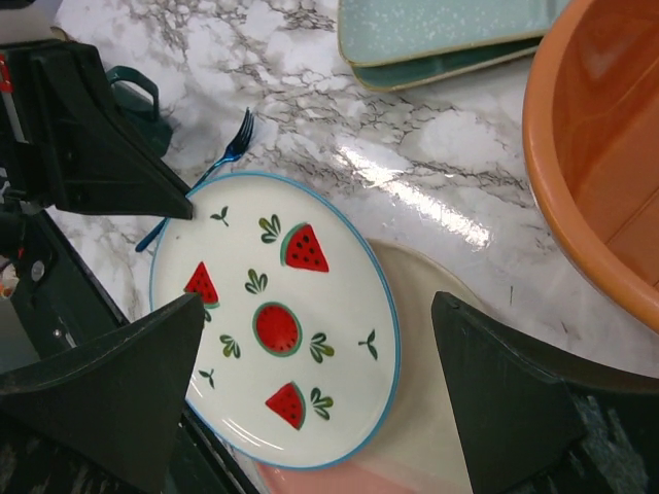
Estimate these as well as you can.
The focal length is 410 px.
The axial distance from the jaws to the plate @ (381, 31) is twenty-six centimetres.
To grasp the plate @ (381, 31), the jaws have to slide right.
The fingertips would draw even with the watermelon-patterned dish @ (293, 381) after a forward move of three centimetres.
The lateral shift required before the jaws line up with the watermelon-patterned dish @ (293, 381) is two centimetres to the left.
